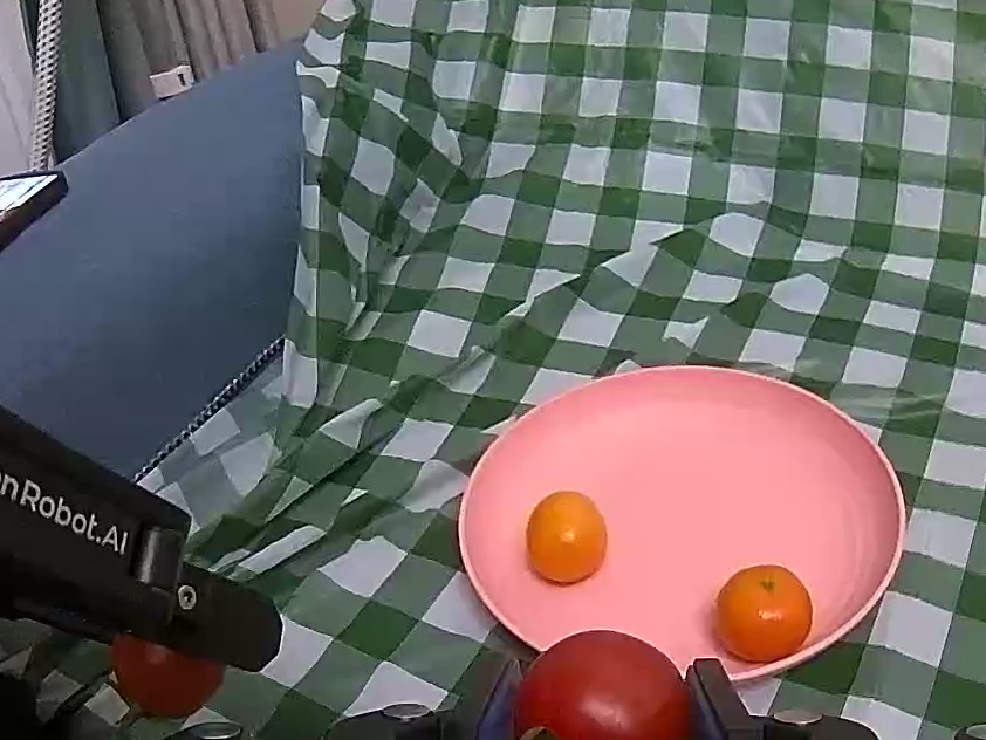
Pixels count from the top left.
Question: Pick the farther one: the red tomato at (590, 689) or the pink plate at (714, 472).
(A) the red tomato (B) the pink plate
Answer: B

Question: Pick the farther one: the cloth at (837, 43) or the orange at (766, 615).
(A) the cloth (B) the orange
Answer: A

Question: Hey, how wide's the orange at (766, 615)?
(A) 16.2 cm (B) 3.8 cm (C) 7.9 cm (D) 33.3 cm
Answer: B

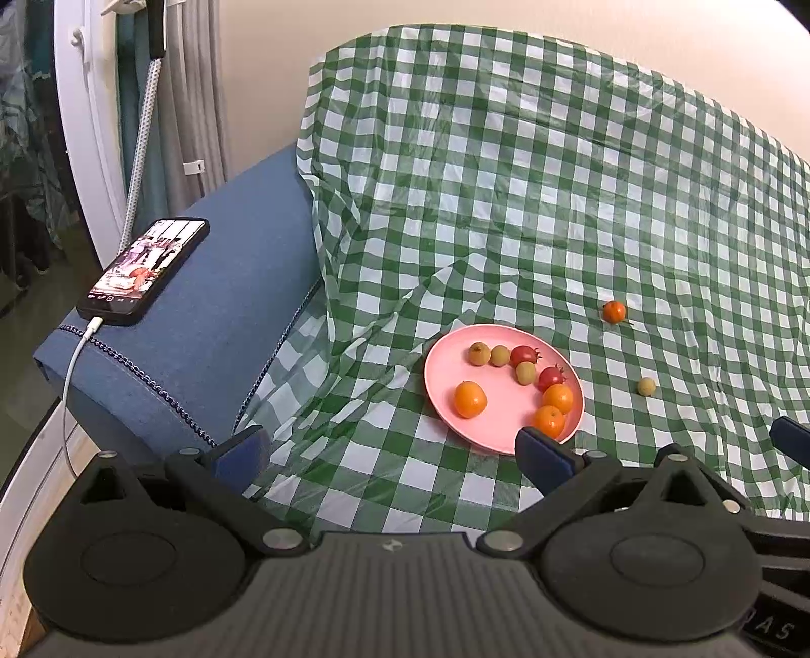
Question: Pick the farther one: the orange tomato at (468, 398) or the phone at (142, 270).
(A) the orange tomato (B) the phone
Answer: A

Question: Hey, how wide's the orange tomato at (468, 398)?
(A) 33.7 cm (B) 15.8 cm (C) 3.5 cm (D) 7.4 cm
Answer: C

